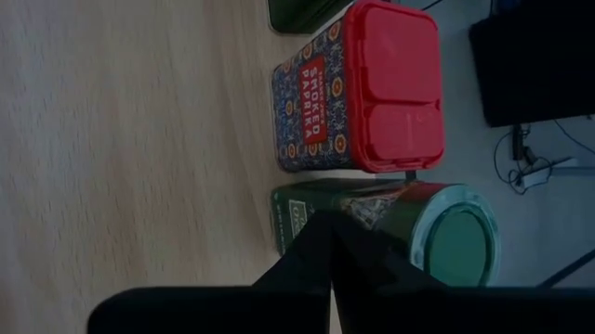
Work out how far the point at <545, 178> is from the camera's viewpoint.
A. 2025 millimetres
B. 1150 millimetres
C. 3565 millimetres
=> A. 2025 millimetres
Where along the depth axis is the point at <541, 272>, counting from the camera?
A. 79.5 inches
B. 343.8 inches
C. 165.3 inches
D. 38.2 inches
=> A. 79.5 inches
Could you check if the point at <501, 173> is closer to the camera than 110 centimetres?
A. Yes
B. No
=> B. No
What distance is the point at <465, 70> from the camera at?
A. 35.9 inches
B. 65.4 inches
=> B. 65.4 inches
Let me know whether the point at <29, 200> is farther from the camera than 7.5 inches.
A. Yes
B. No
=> B. No
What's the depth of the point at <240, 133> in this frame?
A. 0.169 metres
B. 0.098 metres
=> A. 0.169 metres
